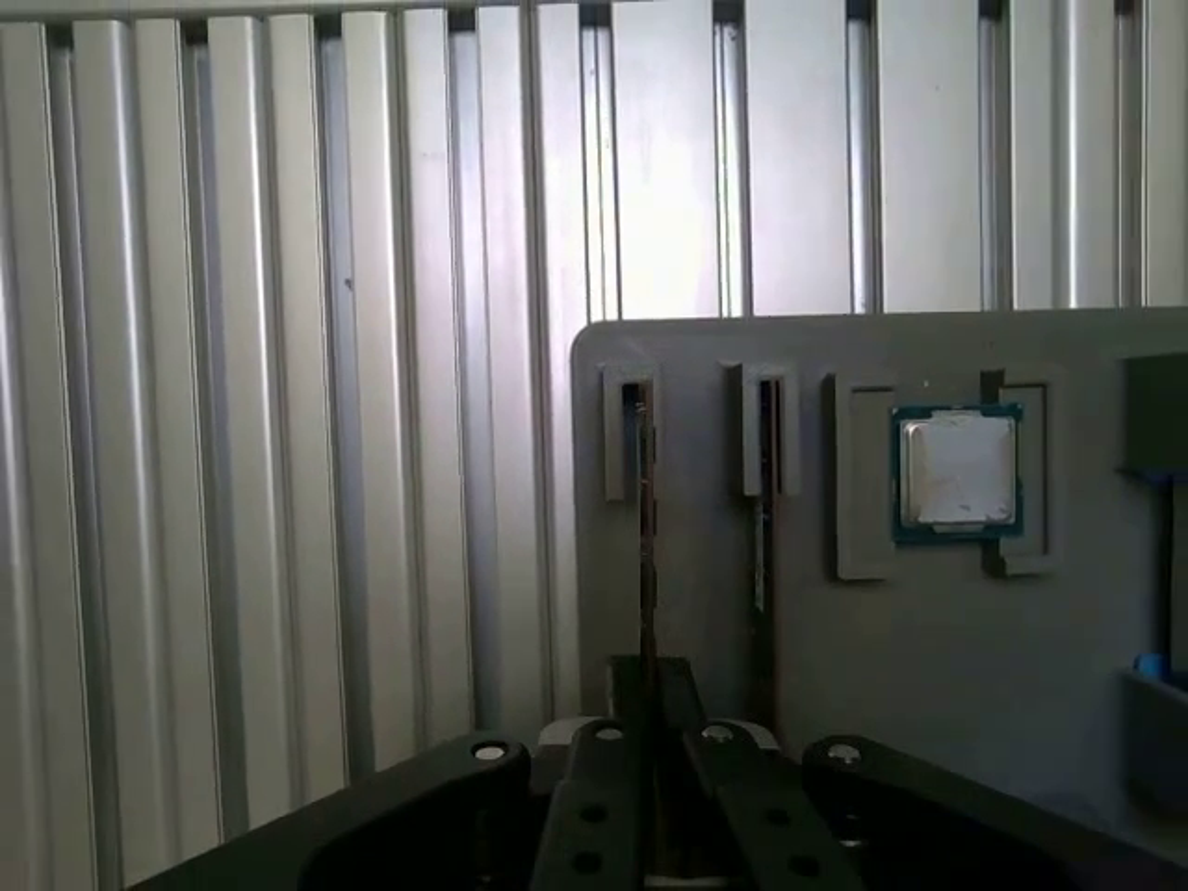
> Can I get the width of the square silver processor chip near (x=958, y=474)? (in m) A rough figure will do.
roughly 0.03 meters
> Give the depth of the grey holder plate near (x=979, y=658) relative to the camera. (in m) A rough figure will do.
roughly 0.21 meters
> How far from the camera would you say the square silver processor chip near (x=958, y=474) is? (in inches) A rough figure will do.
roughly 8 inches
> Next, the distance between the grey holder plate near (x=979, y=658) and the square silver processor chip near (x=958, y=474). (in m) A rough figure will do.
roughly 0.06 meters
